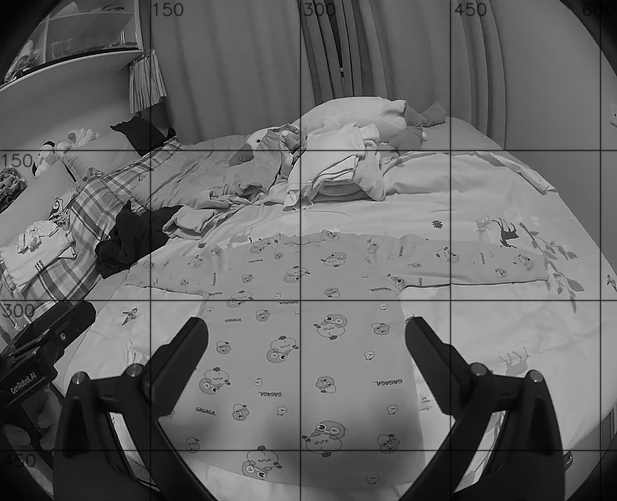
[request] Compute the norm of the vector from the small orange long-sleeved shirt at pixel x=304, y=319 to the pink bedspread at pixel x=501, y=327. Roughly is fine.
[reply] 32 centimetres
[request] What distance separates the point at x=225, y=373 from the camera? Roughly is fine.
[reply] 30 centimetres
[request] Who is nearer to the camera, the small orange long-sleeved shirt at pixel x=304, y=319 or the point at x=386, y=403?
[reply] The point at x=386, y=403
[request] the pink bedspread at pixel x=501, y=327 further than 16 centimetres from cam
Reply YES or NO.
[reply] YES
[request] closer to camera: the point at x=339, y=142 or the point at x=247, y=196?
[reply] The point at x=339, y=142
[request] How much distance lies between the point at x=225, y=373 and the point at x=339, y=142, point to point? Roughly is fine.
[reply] 59 centimetres
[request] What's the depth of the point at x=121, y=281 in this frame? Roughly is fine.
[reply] 53 centimetres
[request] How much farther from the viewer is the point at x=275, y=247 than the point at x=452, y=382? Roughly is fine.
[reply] 46 centimetres
